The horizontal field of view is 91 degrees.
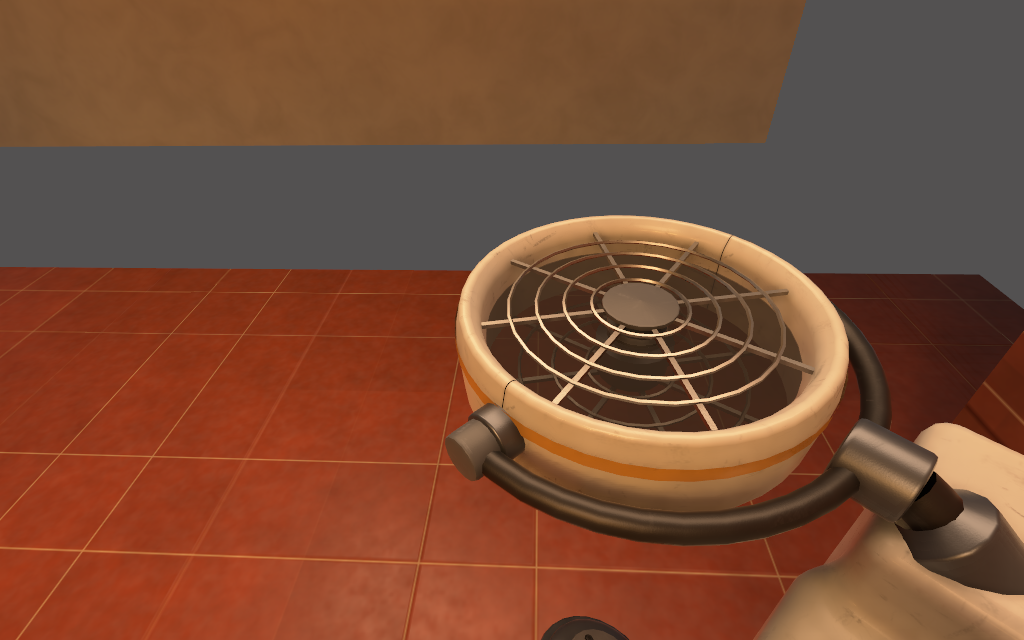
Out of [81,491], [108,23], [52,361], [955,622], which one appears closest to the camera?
[955,622]

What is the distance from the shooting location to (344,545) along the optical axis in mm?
1586

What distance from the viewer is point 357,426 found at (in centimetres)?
197.0

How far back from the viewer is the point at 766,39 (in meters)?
3.955

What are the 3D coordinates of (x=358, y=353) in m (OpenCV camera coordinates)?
(-0.710, 0.155, 2.315)

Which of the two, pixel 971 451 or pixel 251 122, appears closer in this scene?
pixel 971 451

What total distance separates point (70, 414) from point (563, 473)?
254.8 cm

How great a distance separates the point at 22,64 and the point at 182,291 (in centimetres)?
354.5

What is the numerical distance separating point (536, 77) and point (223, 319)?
3.112 m

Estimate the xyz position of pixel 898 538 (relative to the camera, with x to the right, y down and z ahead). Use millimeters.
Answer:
(224, 127, 290)

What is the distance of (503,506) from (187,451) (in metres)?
1.223

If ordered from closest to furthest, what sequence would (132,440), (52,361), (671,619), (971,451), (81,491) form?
(971,451)
(671,619)
(81,491)
(132,440)
(52,361)

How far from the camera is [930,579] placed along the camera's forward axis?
275mm

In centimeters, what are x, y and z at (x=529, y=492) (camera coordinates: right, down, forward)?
(1.0, 9.9, 28.7)

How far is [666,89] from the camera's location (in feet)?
13.818

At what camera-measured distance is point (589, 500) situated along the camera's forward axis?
0.918ft

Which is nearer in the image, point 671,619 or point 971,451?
point 971,451

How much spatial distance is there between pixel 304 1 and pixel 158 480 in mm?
3779

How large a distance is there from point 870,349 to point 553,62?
14.183ft

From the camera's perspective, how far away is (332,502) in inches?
67.24

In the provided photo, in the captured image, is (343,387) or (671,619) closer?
(671,619)

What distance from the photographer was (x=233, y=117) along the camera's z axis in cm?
452.2

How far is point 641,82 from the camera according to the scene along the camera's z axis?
13.739 ft
